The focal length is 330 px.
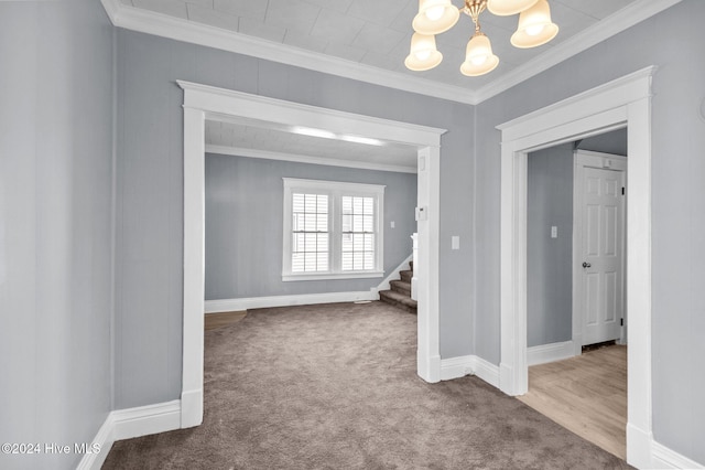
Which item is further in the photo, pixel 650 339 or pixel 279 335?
pixel 279 335

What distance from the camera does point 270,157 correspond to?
5902 millimetres

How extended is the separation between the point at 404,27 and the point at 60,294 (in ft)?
8.23

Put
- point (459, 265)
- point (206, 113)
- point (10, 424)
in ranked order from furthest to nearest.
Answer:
point (459, 265)
point (206, 113)
point (10, 424)

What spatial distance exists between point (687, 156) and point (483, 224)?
155 cm

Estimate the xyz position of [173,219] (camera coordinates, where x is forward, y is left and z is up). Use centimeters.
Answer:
(229, 124, 11)

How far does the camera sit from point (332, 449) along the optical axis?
6.76 feet

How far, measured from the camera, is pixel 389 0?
2023mm

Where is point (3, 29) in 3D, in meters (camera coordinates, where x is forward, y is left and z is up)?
(1.05, 1.12, 0.66)

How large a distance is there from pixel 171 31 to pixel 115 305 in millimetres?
1878

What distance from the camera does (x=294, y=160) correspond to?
6.07m

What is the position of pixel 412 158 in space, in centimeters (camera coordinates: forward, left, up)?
(614, -112, 143)

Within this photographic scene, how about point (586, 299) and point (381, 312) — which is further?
point (381, 312)

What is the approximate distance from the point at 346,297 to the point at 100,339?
15.6ft

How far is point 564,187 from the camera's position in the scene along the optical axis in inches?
144

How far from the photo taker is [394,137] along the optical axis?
9.70ft

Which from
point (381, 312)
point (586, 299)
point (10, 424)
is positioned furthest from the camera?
point (381, 312)

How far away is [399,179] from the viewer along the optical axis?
6.94 metres

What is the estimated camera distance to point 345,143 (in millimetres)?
5266

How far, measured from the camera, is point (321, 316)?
534 centimetres

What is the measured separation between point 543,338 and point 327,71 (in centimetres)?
345

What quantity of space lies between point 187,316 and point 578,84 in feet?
10.6
